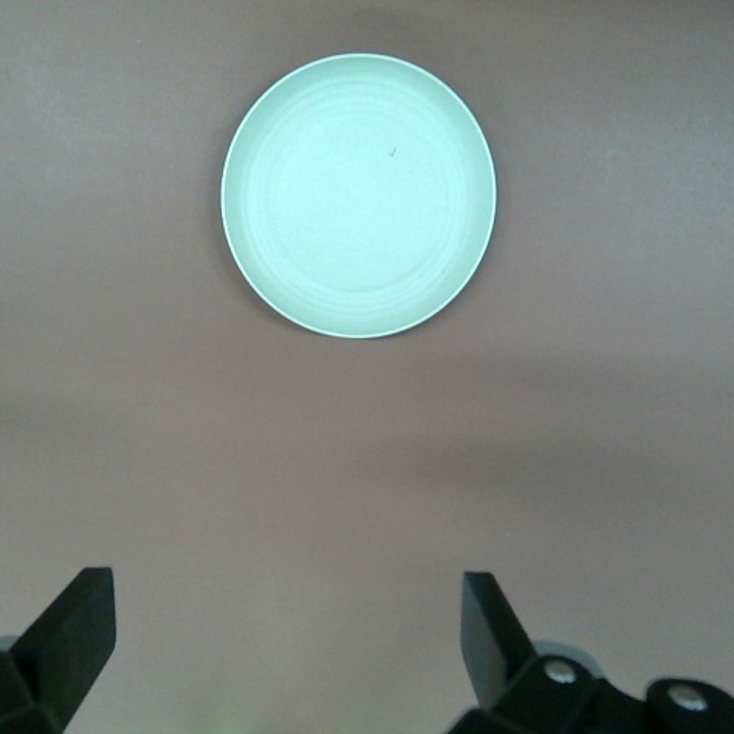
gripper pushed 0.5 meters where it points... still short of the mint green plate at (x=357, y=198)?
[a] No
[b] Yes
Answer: a
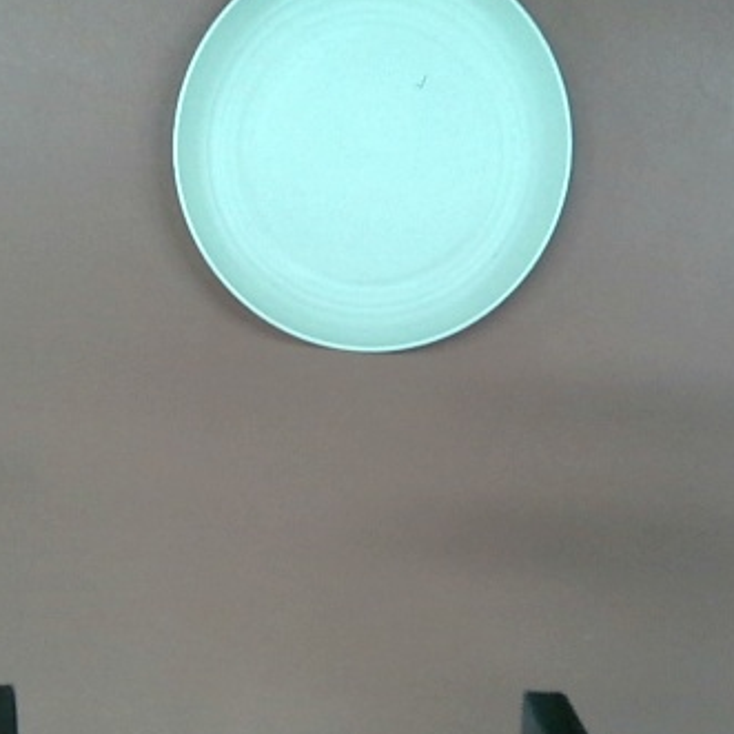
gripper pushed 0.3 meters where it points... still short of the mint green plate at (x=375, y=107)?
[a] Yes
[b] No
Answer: a
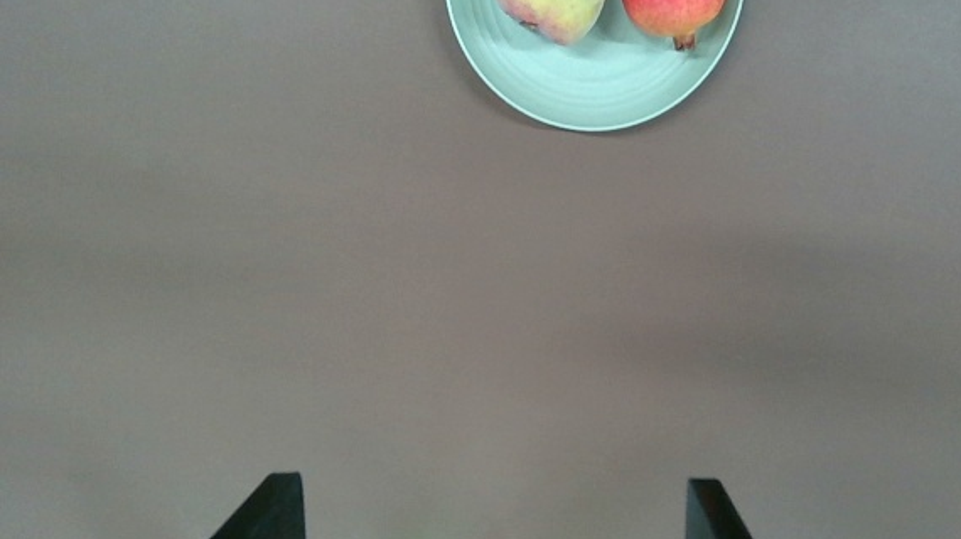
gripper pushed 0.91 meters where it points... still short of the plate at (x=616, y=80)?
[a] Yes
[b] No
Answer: b
